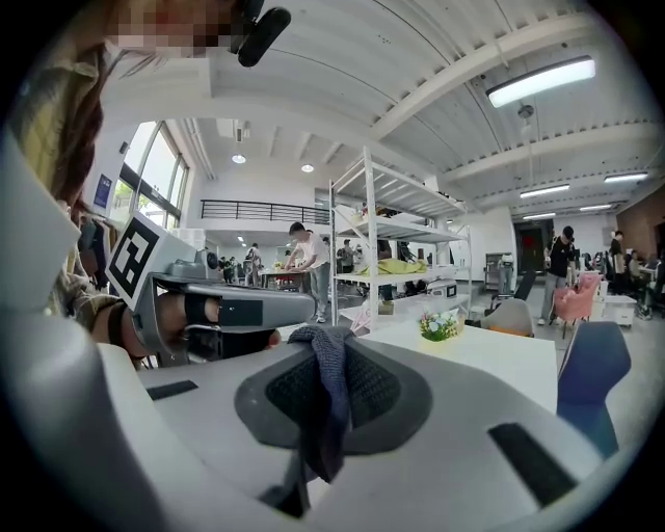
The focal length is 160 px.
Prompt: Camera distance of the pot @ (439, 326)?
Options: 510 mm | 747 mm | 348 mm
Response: 510 mm

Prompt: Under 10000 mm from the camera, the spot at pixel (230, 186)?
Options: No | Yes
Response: Yes

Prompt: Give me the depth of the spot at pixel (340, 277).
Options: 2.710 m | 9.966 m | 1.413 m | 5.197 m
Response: 1.413 m

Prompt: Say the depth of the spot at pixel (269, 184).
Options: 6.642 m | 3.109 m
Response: 6.642 m

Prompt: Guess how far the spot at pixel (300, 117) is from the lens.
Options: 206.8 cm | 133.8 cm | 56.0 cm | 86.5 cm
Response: 133.8 cm

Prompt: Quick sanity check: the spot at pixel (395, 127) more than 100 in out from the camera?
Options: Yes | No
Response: No

